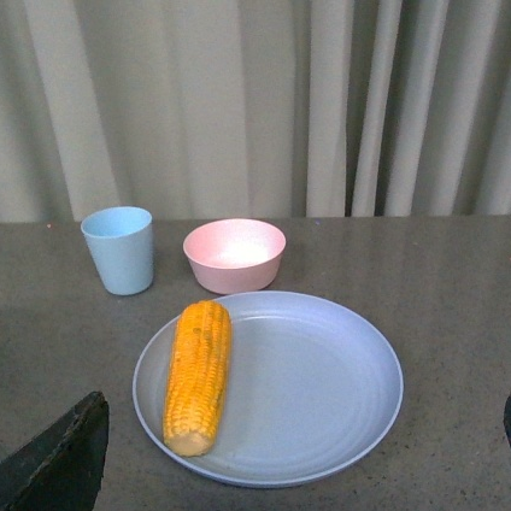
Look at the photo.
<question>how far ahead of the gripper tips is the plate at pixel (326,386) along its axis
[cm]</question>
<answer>24.8 cm</answer>
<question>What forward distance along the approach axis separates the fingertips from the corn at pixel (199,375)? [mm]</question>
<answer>215 mm</answer>
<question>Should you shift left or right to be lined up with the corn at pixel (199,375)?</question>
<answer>left</answer>
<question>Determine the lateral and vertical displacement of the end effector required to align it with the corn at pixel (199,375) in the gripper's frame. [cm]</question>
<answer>left: 6.0 cm, down: 17.1 cm</answer>
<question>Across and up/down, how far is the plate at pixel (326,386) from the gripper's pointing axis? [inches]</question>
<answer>right: 1.7 in, down: 8.3 in</answer>
